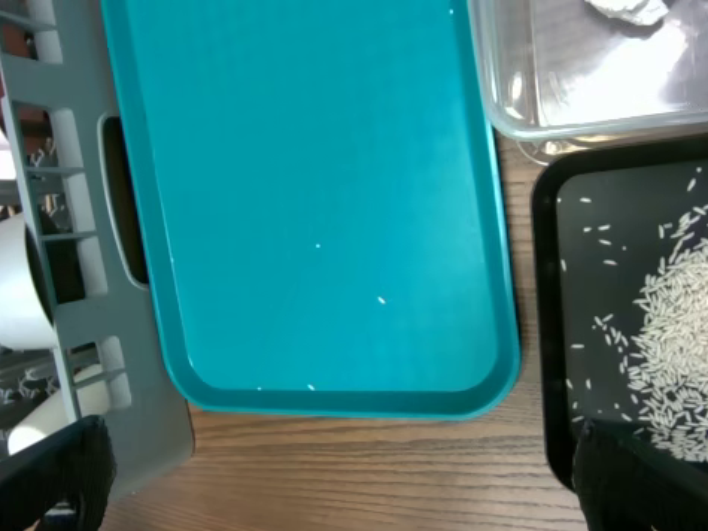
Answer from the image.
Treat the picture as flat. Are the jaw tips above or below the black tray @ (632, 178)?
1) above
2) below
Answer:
2
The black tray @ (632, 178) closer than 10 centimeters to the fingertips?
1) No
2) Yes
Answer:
1
